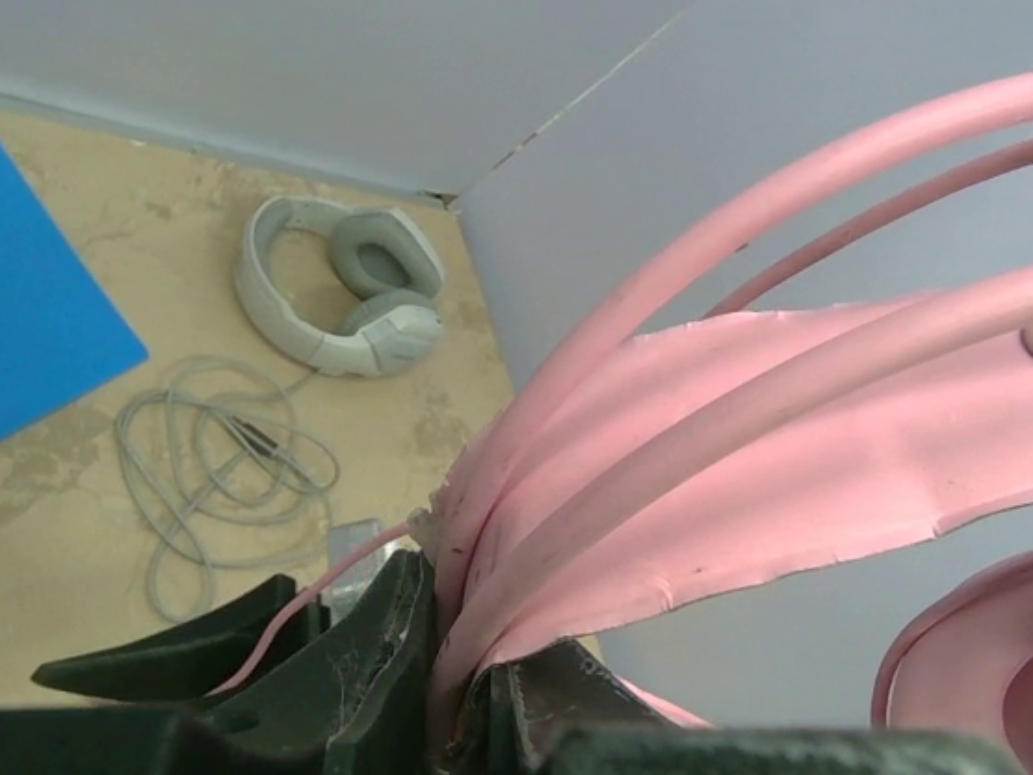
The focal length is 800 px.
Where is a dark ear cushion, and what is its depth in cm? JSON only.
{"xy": [383, 264], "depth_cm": 80.1}
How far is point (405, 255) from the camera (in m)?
0.788
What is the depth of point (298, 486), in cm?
69.8
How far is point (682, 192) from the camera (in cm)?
84.4
